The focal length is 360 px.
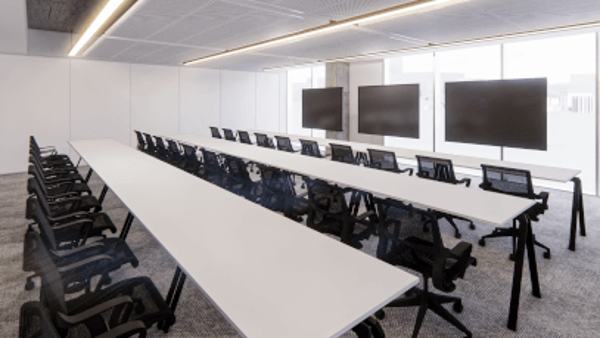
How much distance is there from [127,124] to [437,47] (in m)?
7.82

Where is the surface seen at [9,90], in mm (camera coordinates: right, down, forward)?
(-6041, -1685, 8341)

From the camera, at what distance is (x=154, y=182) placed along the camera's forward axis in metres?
3.51

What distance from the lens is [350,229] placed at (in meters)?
2.92

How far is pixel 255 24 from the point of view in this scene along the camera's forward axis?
5.22 metres

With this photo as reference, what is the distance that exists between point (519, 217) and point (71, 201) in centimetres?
397

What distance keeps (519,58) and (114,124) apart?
9.44 metres

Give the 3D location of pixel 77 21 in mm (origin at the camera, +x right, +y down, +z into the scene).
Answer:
(-4062, -2761, 7124)

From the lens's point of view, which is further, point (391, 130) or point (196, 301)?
point (391, 130)

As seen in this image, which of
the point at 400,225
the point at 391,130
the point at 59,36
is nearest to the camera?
the point at 400,225

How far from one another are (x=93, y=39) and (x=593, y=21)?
309 inches

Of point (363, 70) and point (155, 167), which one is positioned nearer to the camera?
point (155, 167)

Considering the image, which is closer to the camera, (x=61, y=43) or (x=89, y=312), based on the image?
(x=89, y=312)

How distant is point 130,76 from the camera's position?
9803mm

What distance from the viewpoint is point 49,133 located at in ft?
29.2

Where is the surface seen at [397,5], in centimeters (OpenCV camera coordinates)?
(118, -196, 414)

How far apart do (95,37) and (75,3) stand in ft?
2.34

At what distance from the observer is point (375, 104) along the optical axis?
276 inches

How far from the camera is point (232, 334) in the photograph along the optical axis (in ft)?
8.11

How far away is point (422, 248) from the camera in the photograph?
86.7 inches

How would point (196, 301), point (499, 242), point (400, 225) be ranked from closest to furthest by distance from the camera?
point (400, 225) → point (196, 301) → point (499, 242)

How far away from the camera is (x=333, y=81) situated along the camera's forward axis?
382 inches

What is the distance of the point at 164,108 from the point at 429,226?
9.55 metres
